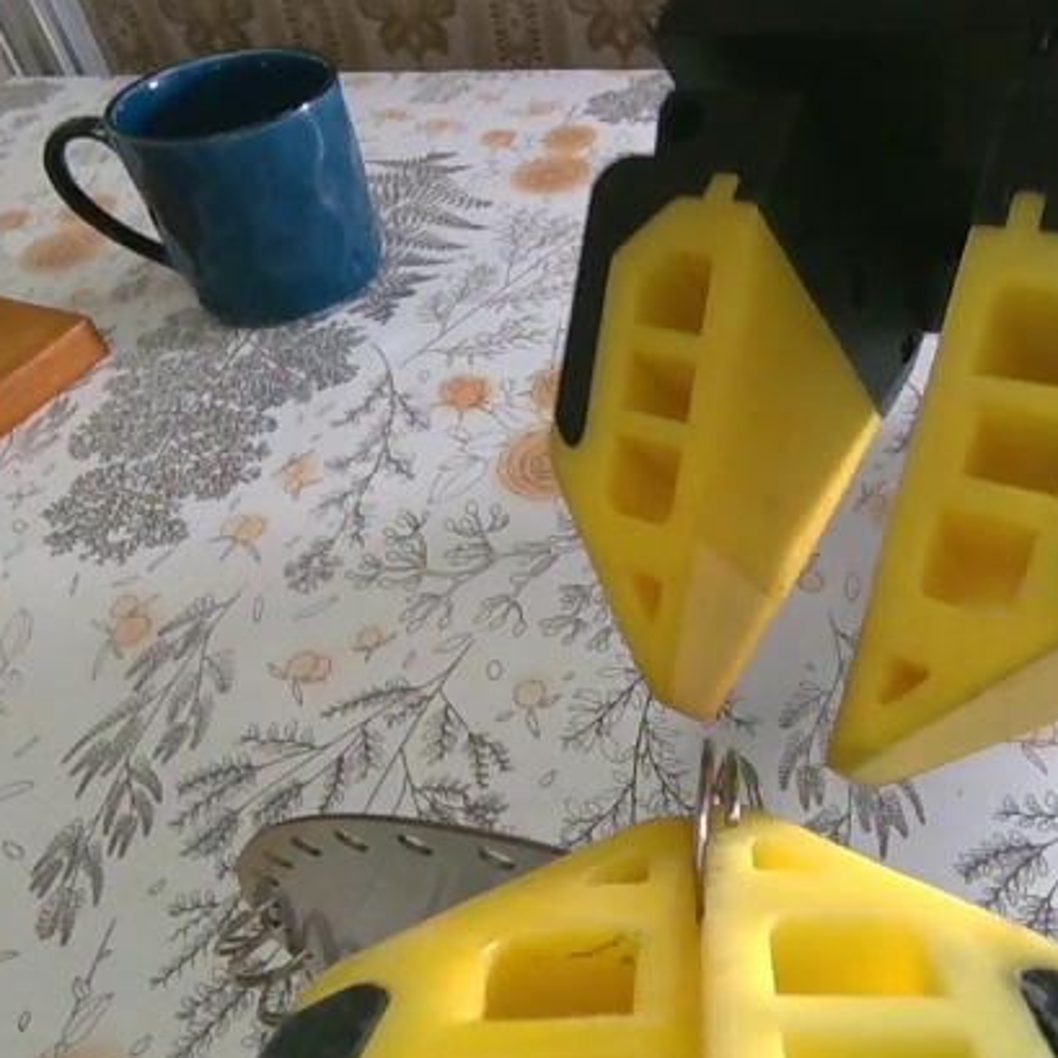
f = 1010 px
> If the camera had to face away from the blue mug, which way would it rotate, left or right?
right
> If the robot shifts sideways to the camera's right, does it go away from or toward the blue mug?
away from
